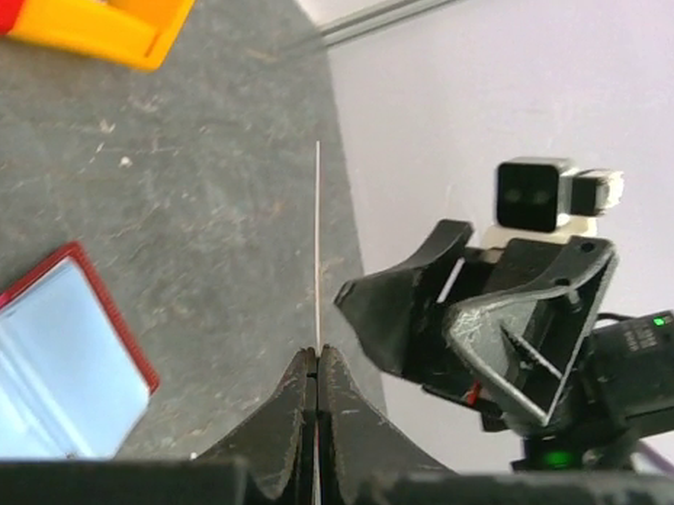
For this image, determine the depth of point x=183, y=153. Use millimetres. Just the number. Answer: 448
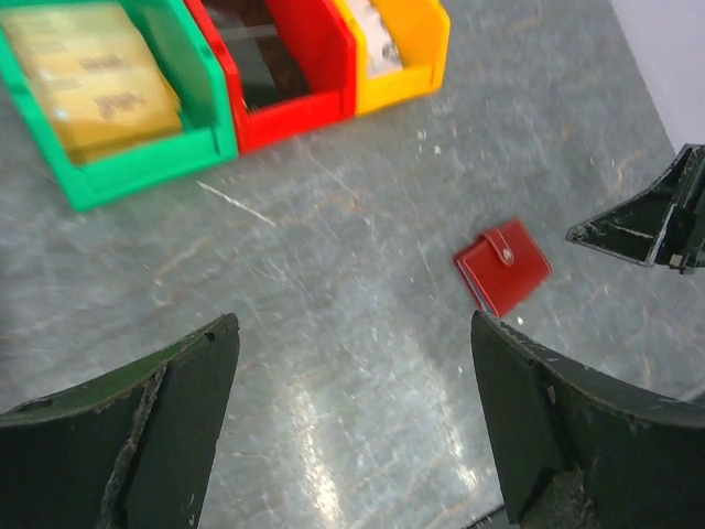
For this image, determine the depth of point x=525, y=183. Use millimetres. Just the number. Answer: 520
